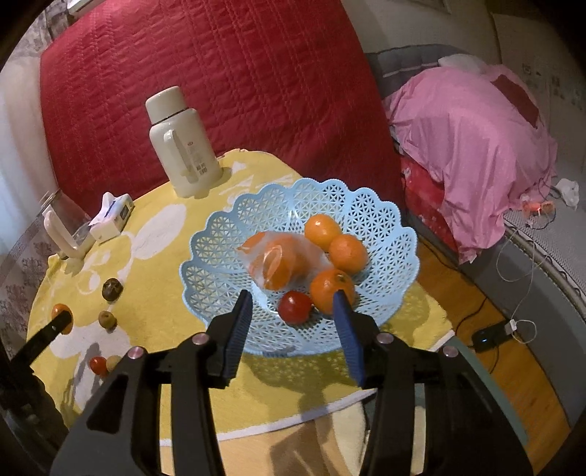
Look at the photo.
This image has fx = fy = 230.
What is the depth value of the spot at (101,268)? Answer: 33.8 centimetres
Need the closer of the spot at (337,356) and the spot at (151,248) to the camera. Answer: The spot at (337,356)
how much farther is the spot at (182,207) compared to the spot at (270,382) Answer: 25.8 centimetres
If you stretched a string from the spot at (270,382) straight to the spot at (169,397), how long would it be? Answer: 10.5 centimetres
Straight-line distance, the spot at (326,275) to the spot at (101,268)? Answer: 44.5 centimetres
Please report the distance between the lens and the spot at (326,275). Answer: 18.6 centimetres
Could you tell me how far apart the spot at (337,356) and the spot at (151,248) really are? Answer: 34.6 centimetres
